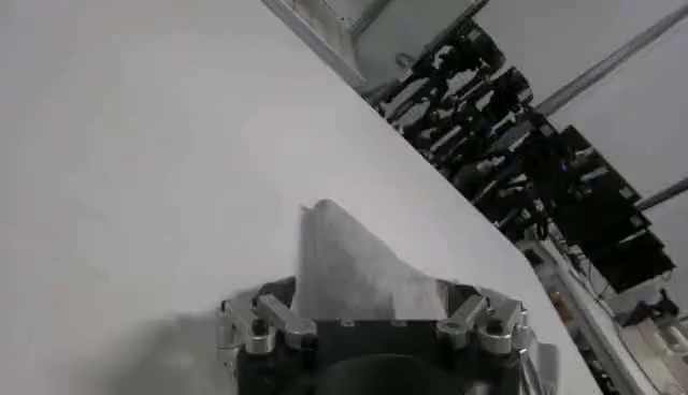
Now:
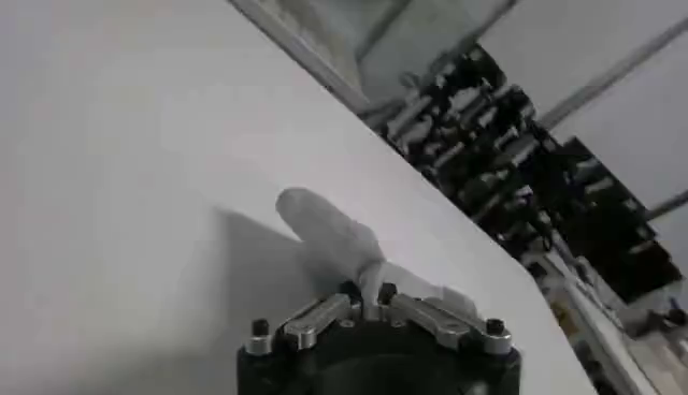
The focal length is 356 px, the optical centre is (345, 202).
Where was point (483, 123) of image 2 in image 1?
[479, 107]
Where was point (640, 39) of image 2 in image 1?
[640, 25]
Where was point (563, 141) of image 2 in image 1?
[560, 129]
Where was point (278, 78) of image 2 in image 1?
[267, 42]
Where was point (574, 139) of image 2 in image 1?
[571, 128]
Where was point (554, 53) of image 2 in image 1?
[552, 38]
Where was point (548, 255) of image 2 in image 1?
[543, 244]
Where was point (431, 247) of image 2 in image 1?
[427, 224]
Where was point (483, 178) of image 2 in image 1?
[478, 164]
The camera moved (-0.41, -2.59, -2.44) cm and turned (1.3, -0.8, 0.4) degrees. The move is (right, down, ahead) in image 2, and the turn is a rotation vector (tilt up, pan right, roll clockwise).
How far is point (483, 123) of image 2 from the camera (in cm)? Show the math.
Same point in image 1: (479, 107)
Lens distortion: small
With the camera's turn undone = (479, 107) rotated by (-1.3, 0.8, -0.4) degrees = (483, 114)
Disparity in y = 114 - 123 = -9 px, too small to triangulate
Estimated depth: about 134.1 cm
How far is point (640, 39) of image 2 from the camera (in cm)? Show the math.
Same point in image 1: (640, 25)
Lens distortion: small
With the camera's turn undone = (640, 25) rotated by (-1.3, 0.8, -0.4) degrees = (644, 31)
Disparity in y = 31 - 39 = -8 px, too small to triangulate
Estimated depth: about 162.5 cm
